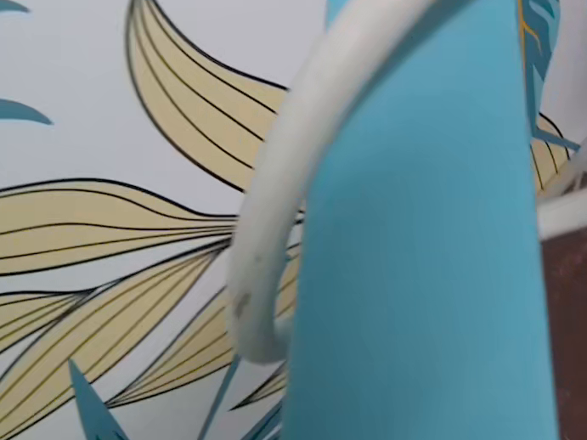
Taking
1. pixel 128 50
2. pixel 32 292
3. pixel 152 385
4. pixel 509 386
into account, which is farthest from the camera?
pixel 152 385

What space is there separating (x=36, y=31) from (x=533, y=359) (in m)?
0.342

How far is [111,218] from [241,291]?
32.1cm

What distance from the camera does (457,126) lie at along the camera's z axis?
7.7 cm

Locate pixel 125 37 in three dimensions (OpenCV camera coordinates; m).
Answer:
(-0.093, -0.101, 0.357)

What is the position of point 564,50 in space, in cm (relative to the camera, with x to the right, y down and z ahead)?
(24.5, -14.4, 47.0)

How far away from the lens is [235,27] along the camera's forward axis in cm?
37.5

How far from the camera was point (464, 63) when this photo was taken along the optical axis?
81mm

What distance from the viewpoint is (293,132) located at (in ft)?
0.254

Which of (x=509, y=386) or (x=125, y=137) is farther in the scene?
(x=125, y=137)

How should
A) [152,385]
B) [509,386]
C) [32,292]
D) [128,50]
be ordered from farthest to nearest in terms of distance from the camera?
[152,385], [32,292], [128,50], [509,386]

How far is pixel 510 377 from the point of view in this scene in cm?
6.4

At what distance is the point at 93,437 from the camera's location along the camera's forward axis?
0.455m

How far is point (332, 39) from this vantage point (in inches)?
2.91

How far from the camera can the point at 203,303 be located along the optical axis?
0.444 m

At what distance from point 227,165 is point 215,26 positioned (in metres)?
0.087

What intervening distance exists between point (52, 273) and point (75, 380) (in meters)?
0.078

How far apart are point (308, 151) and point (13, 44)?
31.3cm

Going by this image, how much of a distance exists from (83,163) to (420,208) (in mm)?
335

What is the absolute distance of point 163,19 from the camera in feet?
1.181

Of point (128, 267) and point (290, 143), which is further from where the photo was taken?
point (128, 267)

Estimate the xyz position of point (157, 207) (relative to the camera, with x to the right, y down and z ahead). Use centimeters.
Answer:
(-8.4, -0.9, 40.5)

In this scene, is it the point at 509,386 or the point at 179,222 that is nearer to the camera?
the point at 509,386
